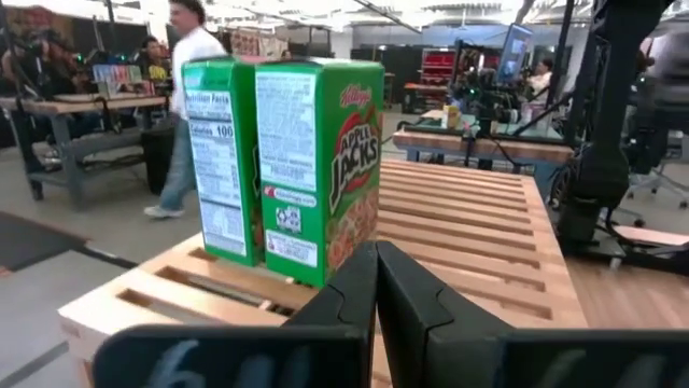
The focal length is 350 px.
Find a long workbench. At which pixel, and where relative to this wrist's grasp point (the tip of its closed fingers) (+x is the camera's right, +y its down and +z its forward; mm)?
(81,108), offset (-2002, -683, 2476)

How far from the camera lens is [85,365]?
180mm

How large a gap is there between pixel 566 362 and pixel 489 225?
274 millimetres

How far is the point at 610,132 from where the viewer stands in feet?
1.731

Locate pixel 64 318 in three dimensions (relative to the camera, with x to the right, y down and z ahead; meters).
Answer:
(-0.142, 0.061, 0.173)

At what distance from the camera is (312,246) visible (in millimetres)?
190

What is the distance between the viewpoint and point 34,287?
184.2 centimetres

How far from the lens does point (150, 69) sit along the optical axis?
3249mm

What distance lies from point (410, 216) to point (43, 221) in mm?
3245

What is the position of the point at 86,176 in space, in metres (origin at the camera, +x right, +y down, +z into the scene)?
(-2.235, -0.178, 2.964)

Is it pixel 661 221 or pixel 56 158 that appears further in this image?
pixel 56 158

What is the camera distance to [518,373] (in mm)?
36

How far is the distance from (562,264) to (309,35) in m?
5.357

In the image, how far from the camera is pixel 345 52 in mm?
5204

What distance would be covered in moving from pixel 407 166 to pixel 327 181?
293 millimetres

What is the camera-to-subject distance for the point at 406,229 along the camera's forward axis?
0.277 meters

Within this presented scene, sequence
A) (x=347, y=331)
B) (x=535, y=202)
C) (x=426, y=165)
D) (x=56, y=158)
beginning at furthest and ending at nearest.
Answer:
(x=56, y=158), (x=426, y=165), (x=535, y=202), (x=347, y=331)
